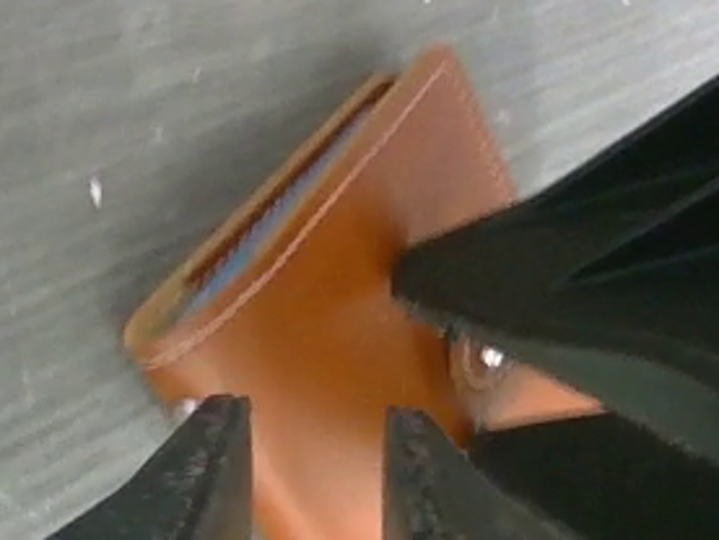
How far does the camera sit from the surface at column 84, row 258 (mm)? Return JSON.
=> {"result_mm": 168}
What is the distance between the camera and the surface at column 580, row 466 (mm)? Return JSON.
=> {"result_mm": 205}
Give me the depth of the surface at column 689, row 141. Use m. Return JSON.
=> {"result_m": 0.175}
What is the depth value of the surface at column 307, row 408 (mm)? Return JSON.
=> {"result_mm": 191}
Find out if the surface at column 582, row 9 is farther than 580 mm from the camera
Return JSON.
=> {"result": false}
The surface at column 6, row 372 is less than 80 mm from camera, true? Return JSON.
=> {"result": false}
